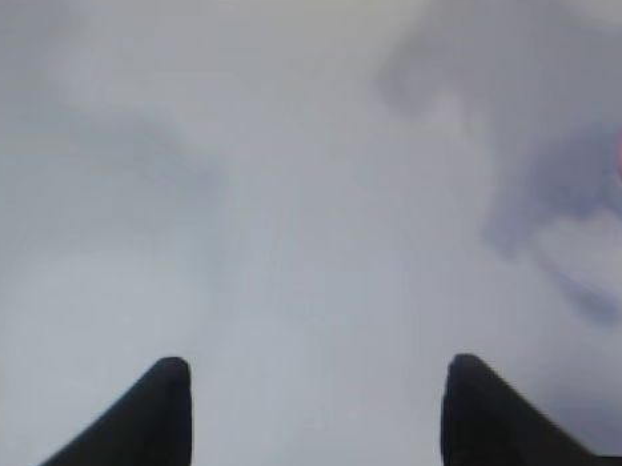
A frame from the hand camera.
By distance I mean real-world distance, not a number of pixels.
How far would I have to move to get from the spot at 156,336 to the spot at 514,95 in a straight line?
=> approx. 25.4 cm
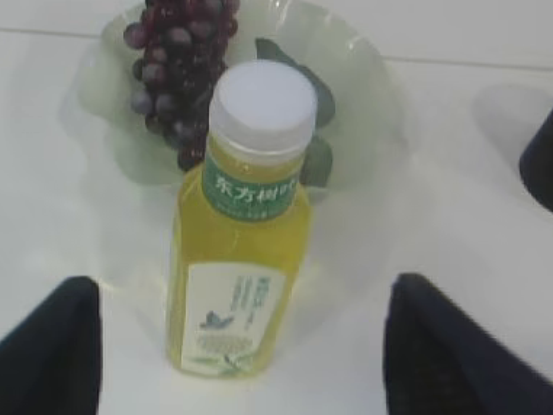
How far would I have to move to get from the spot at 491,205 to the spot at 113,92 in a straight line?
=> approx. 27.4 cm
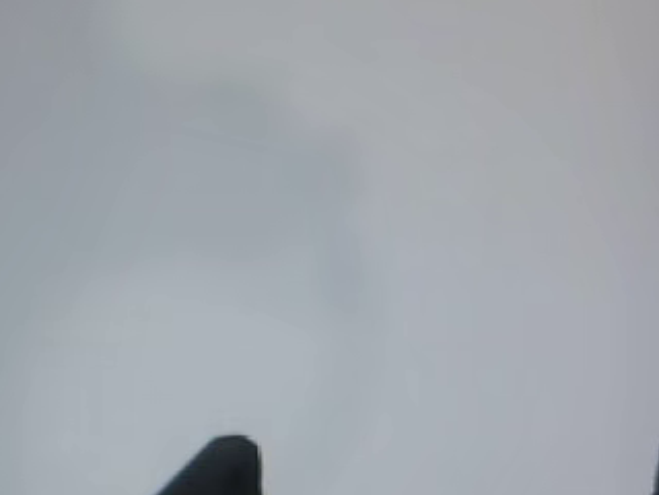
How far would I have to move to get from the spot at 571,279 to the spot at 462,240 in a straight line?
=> approx. 4.4 cm
